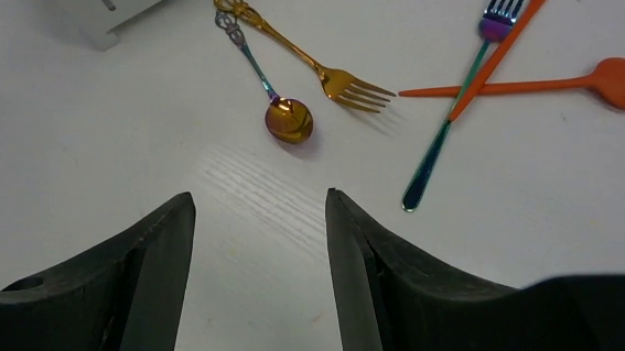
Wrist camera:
Someone sees this photo reflected in a mirror. Which half, right or left, should they look at to find the orange-red spoon at 606,79?

Left

In an image editor, if I drag the gripper horizontally until it overlaps the gold fork at 352,92, which direction, right or left, do I drag?

Right

If the gold fork at 352,92 got shoved toward the orange-red spoon at 606,79, would it move to the right from the camera's view?

Yes

